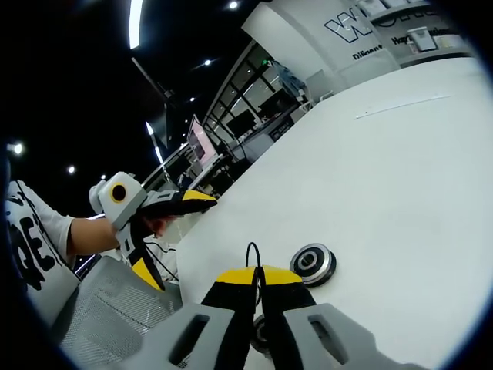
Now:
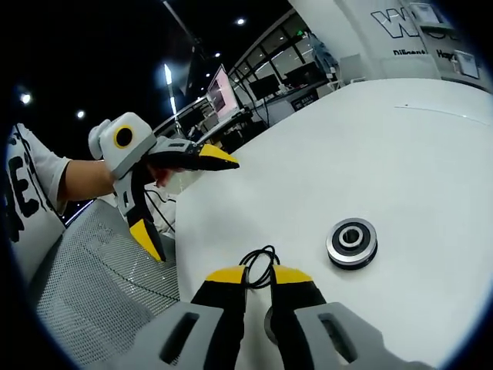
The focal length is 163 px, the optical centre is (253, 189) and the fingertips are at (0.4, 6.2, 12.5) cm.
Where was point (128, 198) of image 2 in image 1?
[129, 244]
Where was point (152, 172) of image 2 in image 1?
[149, 224]
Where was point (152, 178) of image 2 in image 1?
[150, 230]
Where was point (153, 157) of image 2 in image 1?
[146, 209]
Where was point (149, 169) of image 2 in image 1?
[146, 221]
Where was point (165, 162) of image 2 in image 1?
[157, 212]
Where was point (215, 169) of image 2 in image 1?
[199, 210]
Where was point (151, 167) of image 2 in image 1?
[147, 220]
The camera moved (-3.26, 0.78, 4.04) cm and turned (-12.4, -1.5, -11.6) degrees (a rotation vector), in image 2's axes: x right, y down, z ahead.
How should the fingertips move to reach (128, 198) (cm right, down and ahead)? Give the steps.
Same point in image 1: (129, 244)
Lens distortion: too large to triangulate
Depth by eye ≈ 14.8 cm
Right of the camera ≈ -14.5 cm
Down from the camera ≈ 1.0 cm
Offset = (right, down, depth) - fingertips = (-14.5, 1.0, 14.8) - (0.4, 6.2, 12.5) = (-14.9, -5.2, 2.3) cm
If I closed now, would that point be between the fingertips? no
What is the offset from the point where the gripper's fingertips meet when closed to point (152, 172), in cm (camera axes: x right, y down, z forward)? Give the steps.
Same point in image 1: (149, 224)
Lens distortion: too large to triangulate
Depth by eye ≈ 21.7 cm
Right of the camera ≈ -15.6 cm
Down from the camera ≈ -2.7 cm
Offset = (right, down, depth) - fingertips = (-15.6, -2.7, 21.7) - (0.4, 6.2, 12.5) = (-16.0, -8.9, 9.2) cm
If I closed now, would that point be between the fingertips? no
